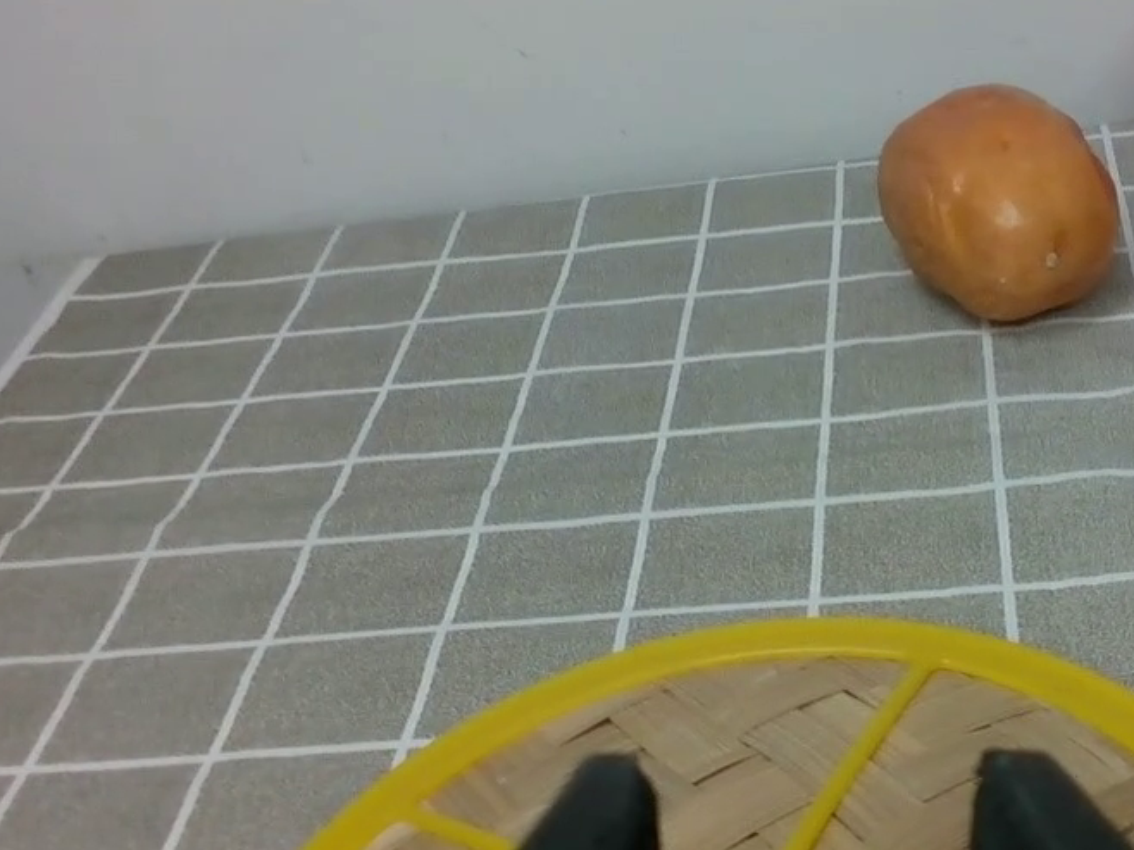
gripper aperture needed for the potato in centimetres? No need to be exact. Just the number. 6
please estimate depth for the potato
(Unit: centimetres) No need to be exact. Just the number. 42
